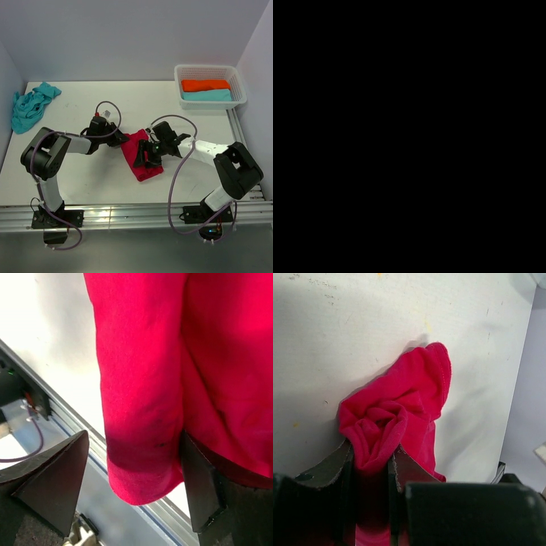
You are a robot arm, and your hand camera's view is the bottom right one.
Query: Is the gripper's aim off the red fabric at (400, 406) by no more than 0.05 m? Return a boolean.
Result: true
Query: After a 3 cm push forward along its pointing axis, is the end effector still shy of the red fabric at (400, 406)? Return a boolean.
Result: false
